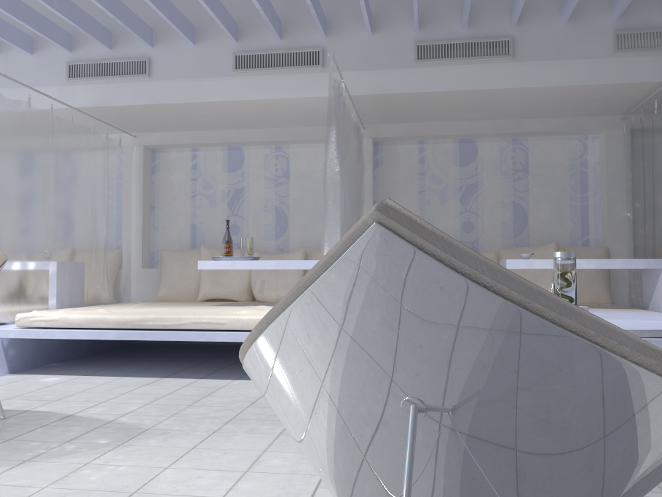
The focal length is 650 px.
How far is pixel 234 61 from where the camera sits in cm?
499

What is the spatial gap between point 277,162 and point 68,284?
2227 millimetres

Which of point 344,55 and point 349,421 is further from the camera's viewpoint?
point 344,55

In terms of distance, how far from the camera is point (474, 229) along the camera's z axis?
588 cm

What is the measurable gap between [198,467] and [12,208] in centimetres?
291

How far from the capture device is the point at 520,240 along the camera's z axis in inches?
229

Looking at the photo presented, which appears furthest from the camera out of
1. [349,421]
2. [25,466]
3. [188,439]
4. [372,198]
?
[372,198]

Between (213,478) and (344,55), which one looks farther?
(344,55)

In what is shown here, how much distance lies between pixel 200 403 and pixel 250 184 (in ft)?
10.7

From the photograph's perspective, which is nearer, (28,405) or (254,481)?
(254,481)

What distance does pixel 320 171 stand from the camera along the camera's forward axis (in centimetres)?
611

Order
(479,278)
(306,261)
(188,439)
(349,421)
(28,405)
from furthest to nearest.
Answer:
(306,261), (28,405), (188,439), (349,421), (479,278)

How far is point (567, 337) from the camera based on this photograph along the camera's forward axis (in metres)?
0.83

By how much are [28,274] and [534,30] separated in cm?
401

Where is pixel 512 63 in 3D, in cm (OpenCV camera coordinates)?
(132, -135, 471)

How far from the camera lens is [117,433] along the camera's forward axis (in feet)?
8.69

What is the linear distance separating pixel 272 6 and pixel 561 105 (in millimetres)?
2419

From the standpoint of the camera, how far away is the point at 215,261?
187 inches

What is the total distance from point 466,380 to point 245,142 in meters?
5.39

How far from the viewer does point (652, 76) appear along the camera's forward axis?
15.0 feet

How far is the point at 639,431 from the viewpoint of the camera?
2.94 ft

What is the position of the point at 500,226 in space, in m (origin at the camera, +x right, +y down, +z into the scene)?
(1.53, -0.20, 5.85)

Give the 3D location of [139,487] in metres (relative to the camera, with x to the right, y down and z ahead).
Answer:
(-0.59, 0.74, 1.99)
